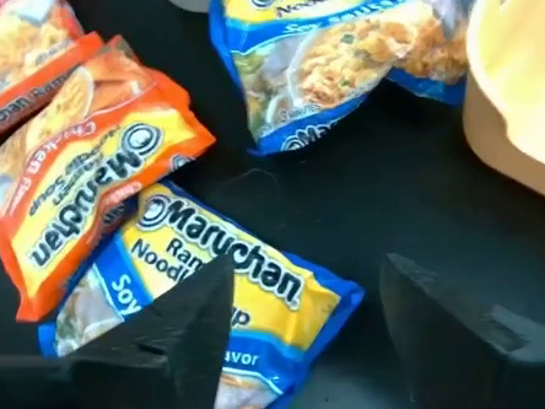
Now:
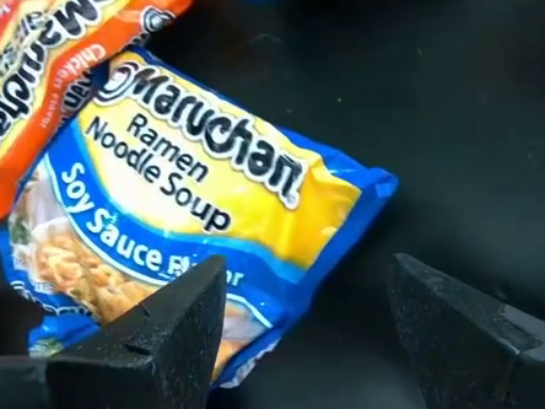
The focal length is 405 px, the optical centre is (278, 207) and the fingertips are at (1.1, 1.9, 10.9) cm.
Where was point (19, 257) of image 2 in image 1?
[64, 349]
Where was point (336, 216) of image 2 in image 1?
[324, 314]
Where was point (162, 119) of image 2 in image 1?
[193, 243]
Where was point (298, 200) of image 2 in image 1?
[299, 304]
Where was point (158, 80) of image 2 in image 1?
[188, 212]
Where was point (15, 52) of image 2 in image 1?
[68, 185]
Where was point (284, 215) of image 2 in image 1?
[289, 314]
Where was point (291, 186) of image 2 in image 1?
[293, 294]
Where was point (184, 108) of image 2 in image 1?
[210, 235]
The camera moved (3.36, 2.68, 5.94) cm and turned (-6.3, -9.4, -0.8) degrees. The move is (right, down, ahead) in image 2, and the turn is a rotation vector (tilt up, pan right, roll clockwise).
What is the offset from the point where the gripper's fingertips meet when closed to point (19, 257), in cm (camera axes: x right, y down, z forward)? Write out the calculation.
In image 1: (64, 349)
Lens distortion: small
With the camera's turn undone = (64, 349) rotated by (6.3, 9.4, 0.8) degrees = (146, 291)
Shift in x = 146 - 19 = 127 px
Pixels from centre = 146 - 278 = -132 px
Depth = (focal length * move right - pixels from centre * move ahead) / shift = (405 * 3.36 - (-132) * 5.94) / 127 = (1360.8 - (-784.08)) / 127 = 2144.88 / 127 = 16.9 cm
Right of the camera = (x - centre x) * depth / focal length = (19 - 278) * 16.9 / 405 = -10.8 cm
Down from the camera = (y - centre y) * depth / focal length = (257 - 207) * 16.9 / 405 = 2.1 cm
From the fingertips = (right, down, depth) - fingertips = (-10.8, 2.1, 16.9) - (1.1, 1.9, 10.9) = (-11.9, 0.2, 6.0) cm
Between the fingers? no
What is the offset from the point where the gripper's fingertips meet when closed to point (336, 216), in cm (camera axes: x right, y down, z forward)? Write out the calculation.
In image 1: (324, 314)
Lens distortion: small
With the camera's turn undone = (324, 314) rotated by (6.3, 9.4, 0.8) degrees = (390, 271)
Shift in y = 271 - 216 = 55 px
Pixels from centre = 271 - 207 = 64 px
Depth = (focal length * move down - pixels from centre * move ahead) / shift = (405 * 2.68 - 64 * 5.94) / 55 = (1085.4 - 380.16) / 55 = 705.24 / 55 = 12.8 cm
Right of the camera = (x - centre x) * depth / focal length = (336 - 278) * 12.8 / 405 = 1.8 cm
Down from the camera = (y - centre y) * depth / focal length = (216 - 207) * 12.8 / 405 = 0.3 cm
From the fingertips = (right, down, depth) - fingertips = (1.8, 0.3, 12.8) - (1.1, 1.9, 10.9) = (0.7, -1.6, 1.9) cm
Between the fingers? no
